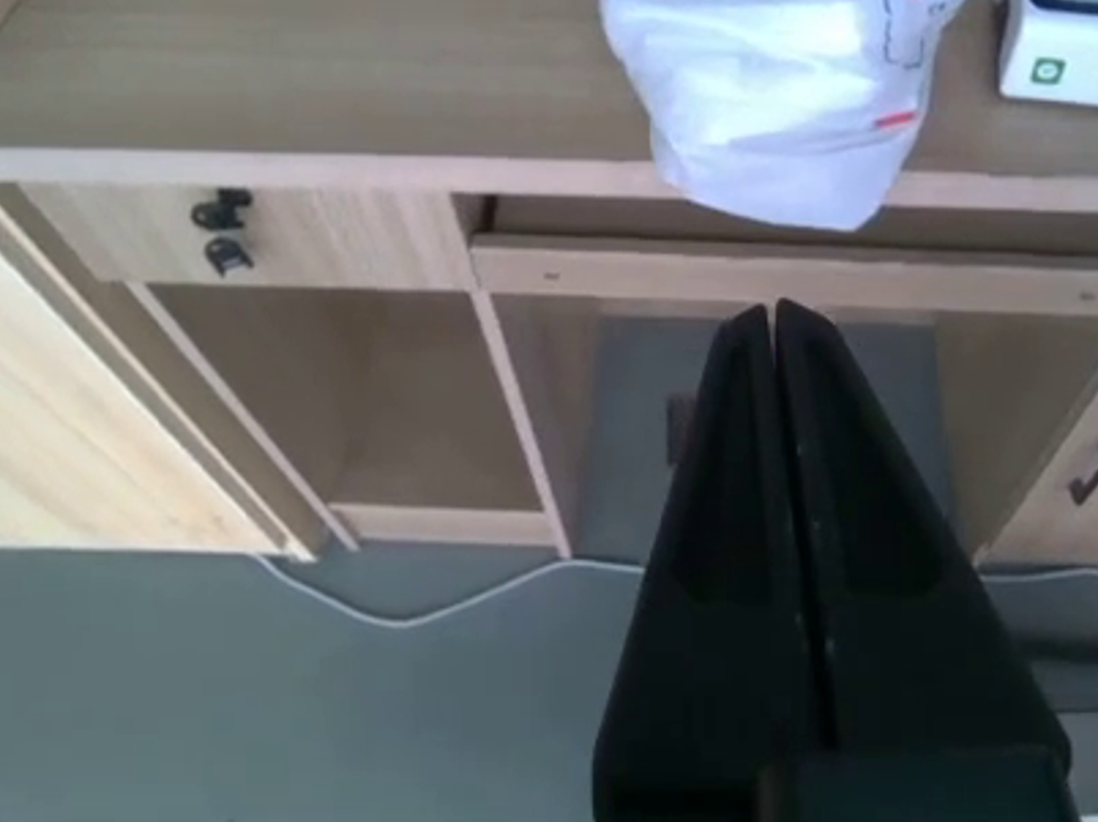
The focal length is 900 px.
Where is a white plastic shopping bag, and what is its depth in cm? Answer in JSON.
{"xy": [782, 80], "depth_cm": 46.8}
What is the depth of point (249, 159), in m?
0.55
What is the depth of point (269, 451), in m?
0.94
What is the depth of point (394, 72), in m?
0.58
